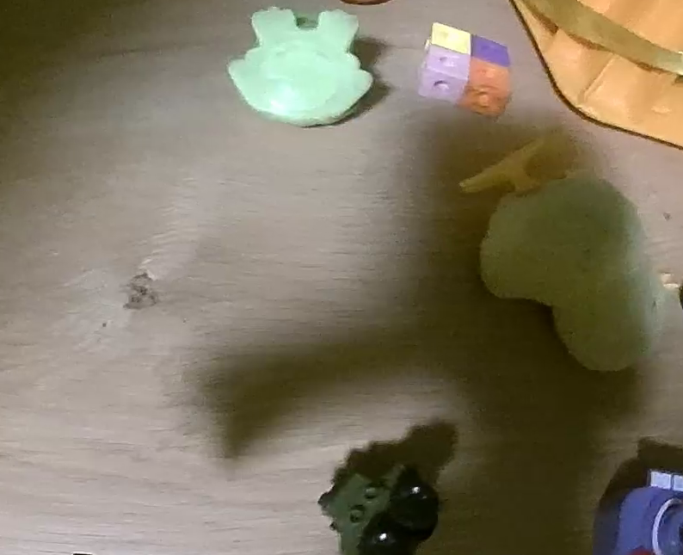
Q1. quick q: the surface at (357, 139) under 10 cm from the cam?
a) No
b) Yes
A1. a) No

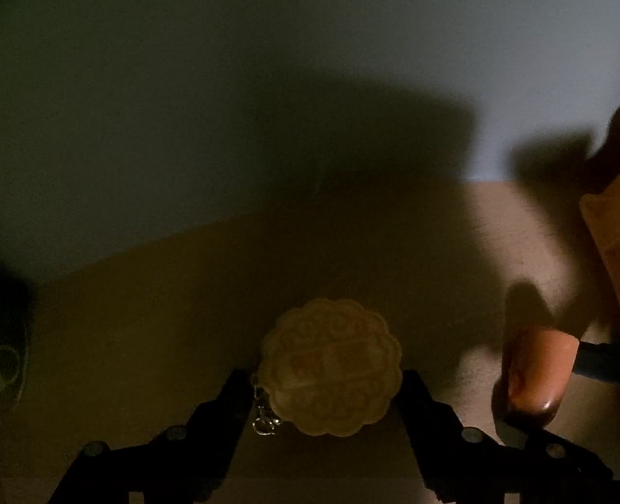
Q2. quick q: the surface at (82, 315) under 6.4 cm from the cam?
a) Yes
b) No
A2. b) No

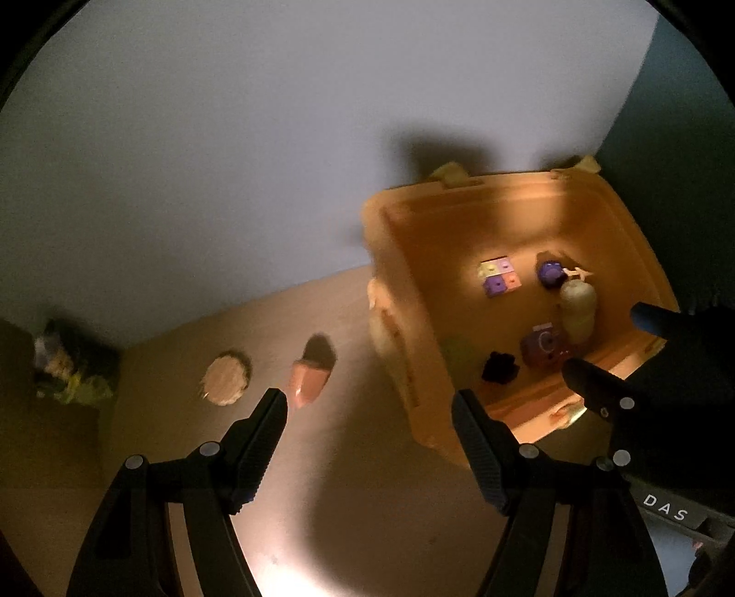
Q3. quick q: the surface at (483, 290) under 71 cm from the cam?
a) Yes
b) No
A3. a) Yes

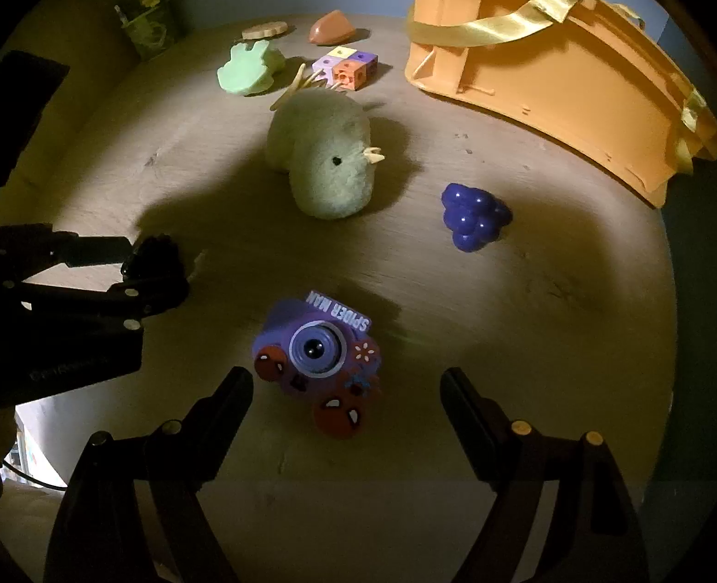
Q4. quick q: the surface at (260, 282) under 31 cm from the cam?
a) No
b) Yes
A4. b) Yes

